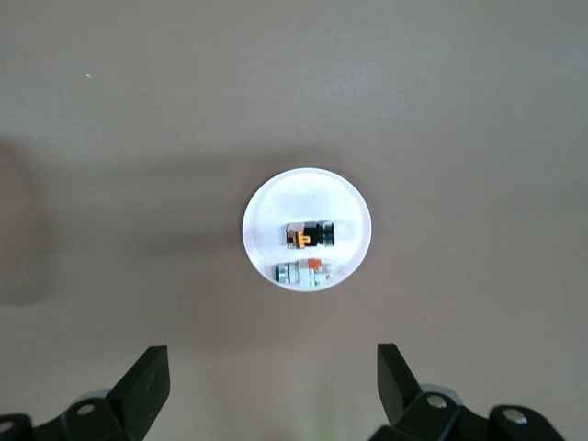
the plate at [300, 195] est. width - 18.4 centimetres
